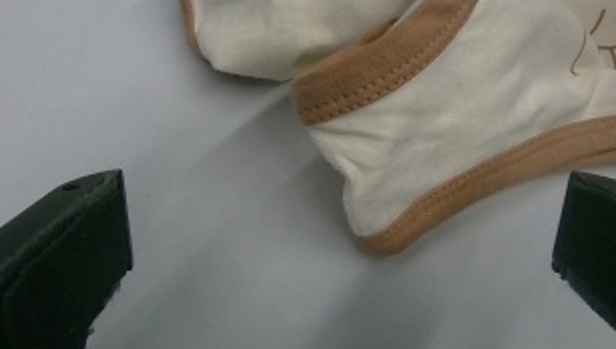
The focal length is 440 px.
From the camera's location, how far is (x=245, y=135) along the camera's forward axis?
0.142 meters

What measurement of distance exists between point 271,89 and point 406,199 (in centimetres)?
6.1

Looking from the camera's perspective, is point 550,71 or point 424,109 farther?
point 550,71

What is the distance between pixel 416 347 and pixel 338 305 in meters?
0.024

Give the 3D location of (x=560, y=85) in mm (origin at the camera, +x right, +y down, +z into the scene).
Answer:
(84, -30, 144)

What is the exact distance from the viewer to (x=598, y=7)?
17.7 centimetres

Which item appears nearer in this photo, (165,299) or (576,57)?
(165,299)

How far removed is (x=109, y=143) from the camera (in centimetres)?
13.1

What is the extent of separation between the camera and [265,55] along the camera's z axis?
13.5 cm

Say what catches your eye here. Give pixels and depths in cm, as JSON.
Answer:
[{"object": "trimmed hem", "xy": [438, 207], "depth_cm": 12.6}]

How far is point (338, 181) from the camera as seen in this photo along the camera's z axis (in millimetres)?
140

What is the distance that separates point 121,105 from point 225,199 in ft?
0.153

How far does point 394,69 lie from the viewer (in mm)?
111

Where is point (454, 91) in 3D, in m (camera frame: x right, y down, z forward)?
(0.041, -0.024, 0.122)

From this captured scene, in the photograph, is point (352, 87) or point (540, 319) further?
point (540, 319)

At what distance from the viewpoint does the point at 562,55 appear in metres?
0.144

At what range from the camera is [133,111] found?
0.452 ft
